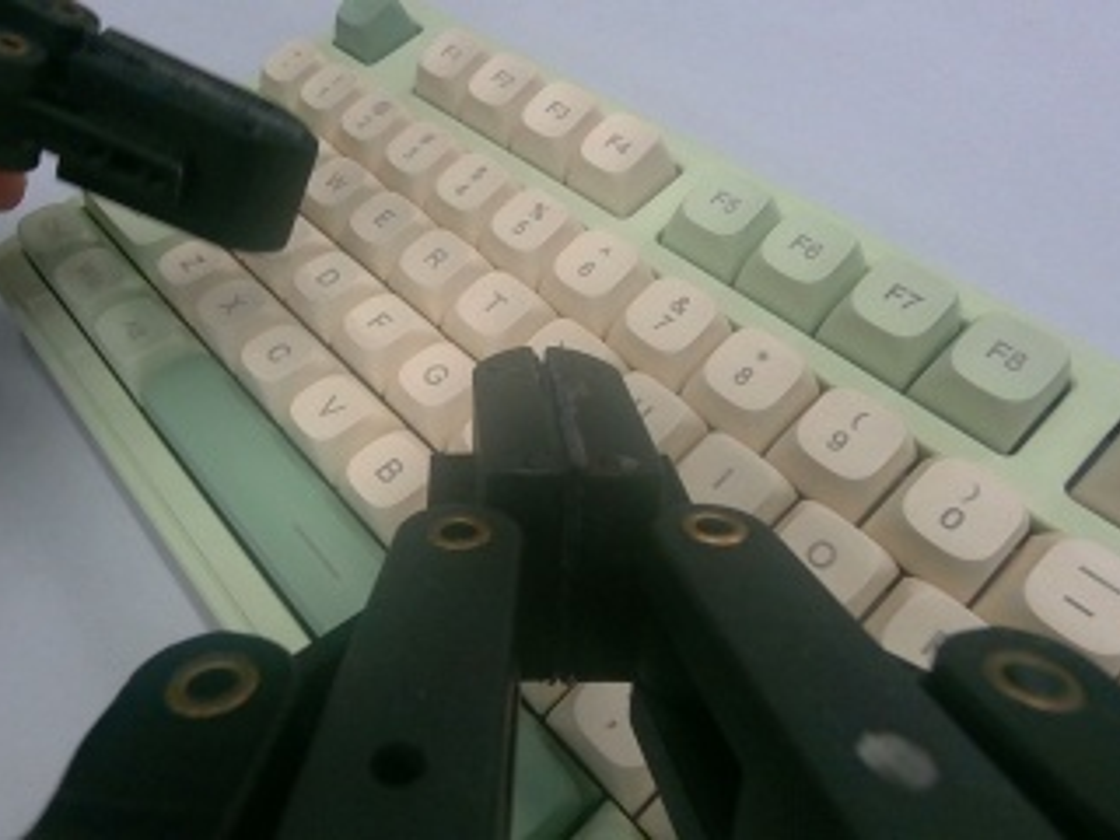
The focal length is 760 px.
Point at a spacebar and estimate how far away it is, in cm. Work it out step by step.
Location: (313, 547)
Opposite edges: (224, 516), (301, 455)
Apparent size = sqrt((301 - 224)**2 + (516 - 455)**2) = 98 px
Actual size ~ 1.7 cm
Depth = focal length * actual size / apparent size = 760 * 1.7 / 98 = 13.2 cm
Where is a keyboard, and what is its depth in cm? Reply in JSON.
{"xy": [985, 481], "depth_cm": 11.2}
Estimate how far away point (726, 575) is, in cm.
6.8
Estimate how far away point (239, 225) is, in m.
0.133
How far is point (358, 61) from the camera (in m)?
0.210
